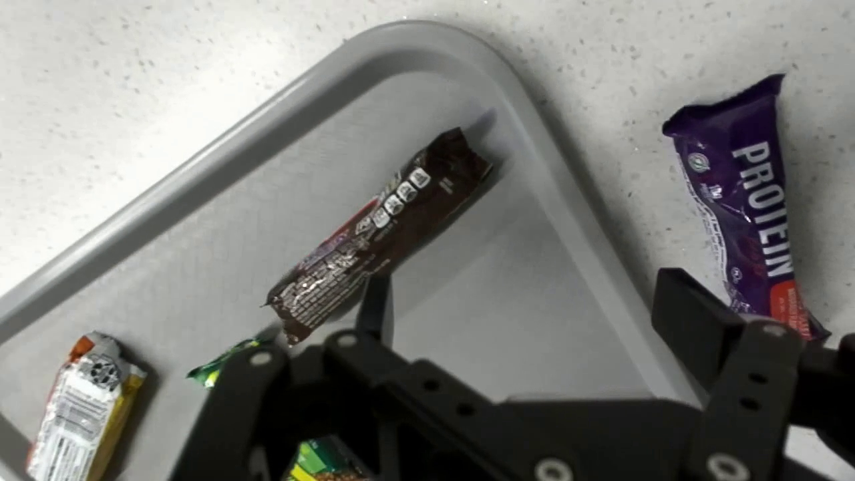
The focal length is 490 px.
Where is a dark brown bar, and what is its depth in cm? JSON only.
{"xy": [395, 226], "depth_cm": 22.0}
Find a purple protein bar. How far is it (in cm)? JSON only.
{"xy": [752, 200], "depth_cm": 20.8}
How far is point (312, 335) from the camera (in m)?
0.279
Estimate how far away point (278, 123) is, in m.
0.228
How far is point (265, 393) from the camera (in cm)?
9.6
